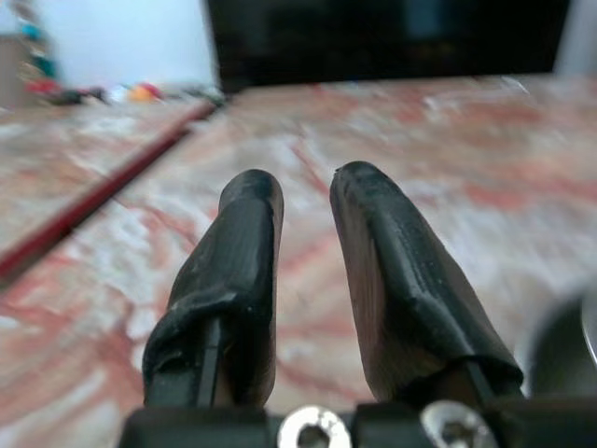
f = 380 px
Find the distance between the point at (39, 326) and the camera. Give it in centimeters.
27.5 centimeters
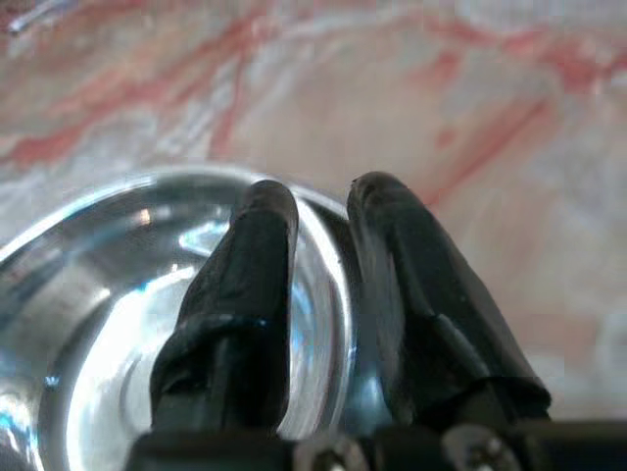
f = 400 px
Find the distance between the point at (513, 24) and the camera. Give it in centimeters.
23.9 centimeters
